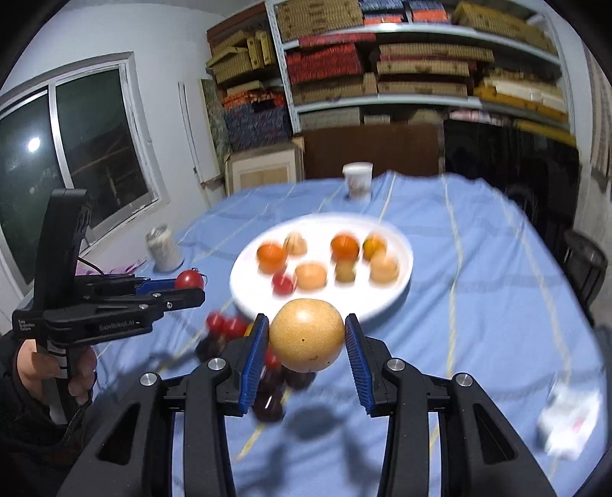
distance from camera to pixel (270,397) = 18.0 centimeters.
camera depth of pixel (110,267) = 102.9 centimeters.
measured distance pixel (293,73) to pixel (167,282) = 141.5 centimeters.
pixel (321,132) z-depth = 131.2 centimeters.
